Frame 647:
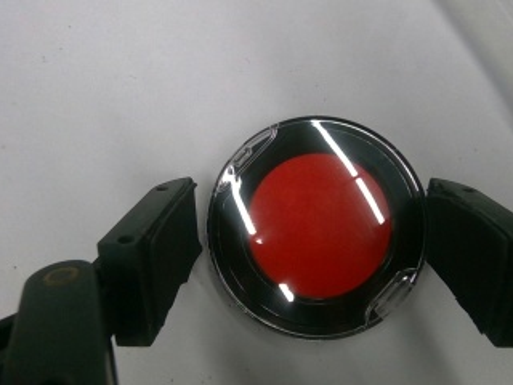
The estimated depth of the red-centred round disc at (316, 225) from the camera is 10 cm.
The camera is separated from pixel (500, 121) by 10 cm.
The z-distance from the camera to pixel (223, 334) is 10 cm.
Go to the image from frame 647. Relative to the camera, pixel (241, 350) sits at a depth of 10 cm.
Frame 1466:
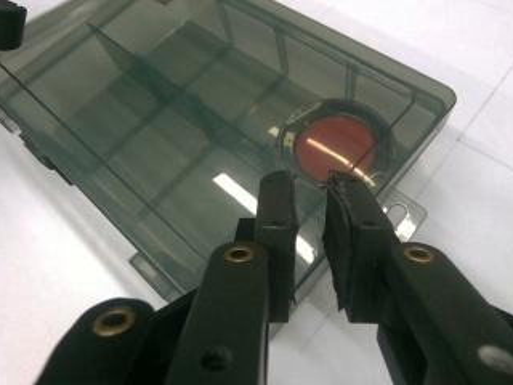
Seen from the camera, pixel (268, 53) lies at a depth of 21 cm.
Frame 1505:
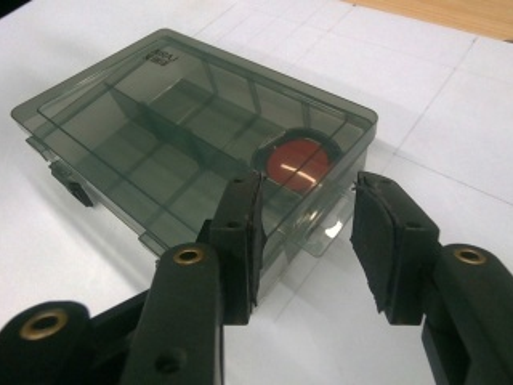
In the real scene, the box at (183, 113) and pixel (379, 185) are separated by 23 cm, point to point.
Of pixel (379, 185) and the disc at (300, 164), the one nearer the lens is pixel (379, 185).
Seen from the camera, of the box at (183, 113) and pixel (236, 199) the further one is the box at (183, 113).
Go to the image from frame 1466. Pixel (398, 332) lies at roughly 7 cm from the camera.
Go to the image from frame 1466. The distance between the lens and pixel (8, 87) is 19 cm.
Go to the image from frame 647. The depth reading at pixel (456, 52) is 10 cm.
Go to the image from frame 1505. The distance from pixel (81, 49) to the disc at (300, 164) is 30 cm.
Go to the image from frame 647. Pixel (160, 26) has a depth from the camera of 11 cm.
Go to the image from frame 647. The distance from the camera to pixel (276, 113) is 11 cm.
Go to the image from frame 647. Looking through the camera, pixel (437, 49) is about 10 cm away.
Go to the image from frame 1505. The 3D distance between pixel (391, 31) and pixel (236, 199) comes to 29 cm.
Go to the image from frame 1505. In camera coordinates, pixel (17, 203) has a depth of 28 cm.
